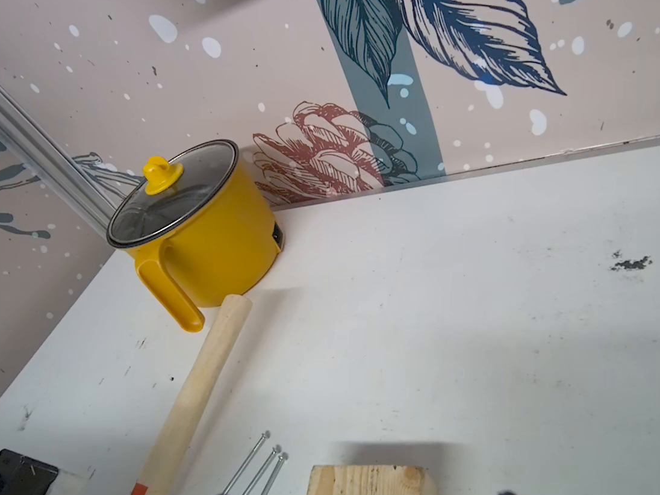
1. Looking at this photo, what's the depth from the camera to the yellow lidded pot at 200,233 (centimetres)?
About 44.1 cm from the camera.
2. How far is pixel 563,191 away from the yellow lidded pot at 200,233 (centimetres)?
~37.1 cm
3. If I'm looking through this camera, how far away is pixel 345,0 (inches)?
Approximately 17.4 in.
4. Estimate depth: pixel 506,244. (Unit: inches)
Depth: 14.8 in.
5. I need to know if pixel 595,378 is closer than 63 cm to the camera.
yep
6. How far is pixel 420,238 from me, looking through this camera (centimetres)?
It's roughly 43.5 cm from the lens.
